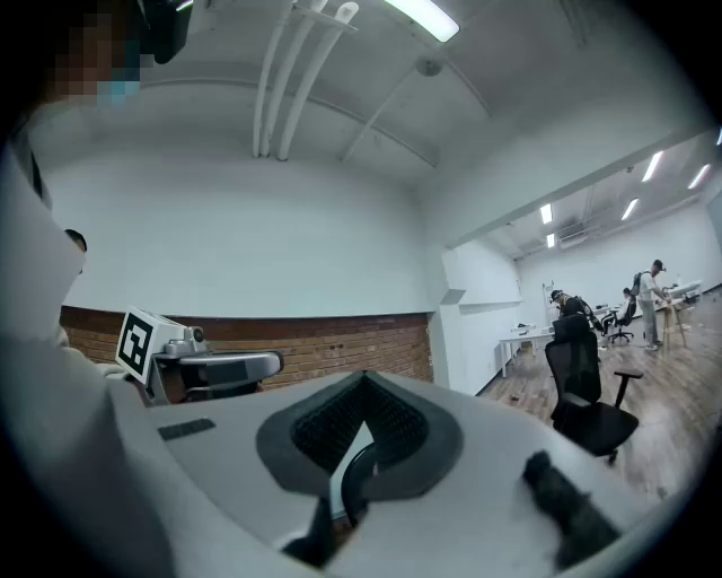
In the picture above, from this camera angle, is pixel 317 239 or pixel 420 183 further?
pixel 420 183

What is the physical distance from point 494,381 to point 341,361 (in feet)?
10.564

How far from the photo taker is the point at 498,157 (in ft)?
3.964

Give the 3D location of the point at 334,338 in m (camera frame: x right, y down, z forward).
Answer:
(-0.232, 0.393, 1.295)

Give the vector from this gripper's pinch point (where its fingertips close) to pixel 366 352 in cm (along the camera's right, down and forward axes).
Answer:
(2.3, 50.1, 129.8)

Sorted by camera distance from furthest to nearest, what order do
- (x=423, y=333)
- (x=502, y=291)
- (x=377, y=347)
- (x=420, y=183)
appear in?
(x=502, y=291), (x=420, y=183), (x=423, y=333), (x=377, y=347)

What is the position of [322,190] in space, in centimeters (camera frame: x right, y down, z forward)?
(-38.5, -89.3, 141.2)

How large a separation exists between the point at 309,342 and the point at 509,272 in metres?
5.854

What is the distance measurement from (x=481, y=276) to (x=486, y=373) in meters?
1.781

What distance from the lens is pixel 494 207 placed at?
4.386 feet

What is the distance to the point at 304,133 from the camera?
1.284 metres

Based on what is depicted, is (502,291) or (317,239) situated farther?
(502,291)

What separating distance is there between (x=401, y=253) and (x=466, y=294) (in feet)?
4.388

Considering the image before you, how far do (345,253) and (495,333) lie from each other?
354.7cm

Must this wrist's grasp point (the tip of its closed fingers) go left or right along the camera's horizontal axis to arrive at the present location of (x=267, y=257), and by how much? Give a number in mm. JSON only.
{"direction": "left", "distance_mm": 639}

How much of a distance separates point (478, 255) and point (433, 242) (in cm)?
188.8

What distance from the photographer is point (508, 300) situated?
361.0 centimetres

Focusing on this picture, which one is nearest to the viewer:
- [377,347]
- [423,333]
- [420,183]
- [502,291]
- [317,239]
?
[317,239]

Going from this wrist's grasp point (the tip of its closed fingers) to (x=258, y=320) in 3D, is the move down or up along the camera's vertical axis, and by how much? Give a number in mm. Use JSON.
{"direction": "down", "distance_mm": 164}

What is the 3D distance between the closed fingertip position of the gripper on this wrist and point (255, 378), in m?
0.111

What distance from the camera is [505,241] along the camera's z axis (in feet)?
12.871

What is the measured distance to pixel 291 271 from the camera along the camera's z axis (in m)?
1.117

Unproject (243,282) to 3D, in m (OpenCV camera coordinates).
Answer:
(-0.756, -0.032, 0.936)

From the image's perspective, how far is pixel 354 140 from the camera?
1.394 metres

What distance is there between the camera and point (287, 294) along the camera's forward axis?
1.069 m

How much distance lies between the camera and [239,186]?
102.0cm

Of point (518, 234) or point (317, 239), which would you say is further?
point (518, 234)
